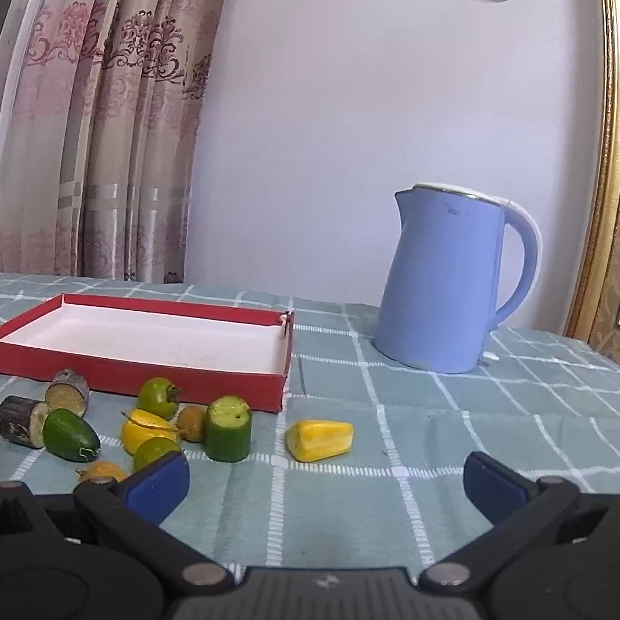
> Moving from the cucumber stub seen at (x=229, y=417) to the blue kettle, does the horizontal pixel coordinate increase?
yes
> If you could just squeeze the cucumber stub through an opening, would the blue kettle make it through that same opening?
no
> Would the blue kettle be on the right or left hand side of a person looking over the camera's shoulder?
right
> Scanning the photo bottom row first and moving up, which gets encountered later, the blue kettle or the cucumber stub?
the blue kettle
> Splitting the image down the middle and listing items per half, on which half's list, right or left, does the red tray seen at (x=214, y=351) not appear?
right
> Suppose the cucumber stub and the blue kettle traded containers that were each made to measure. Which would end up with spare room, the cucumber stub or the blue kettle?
the cucumber stub
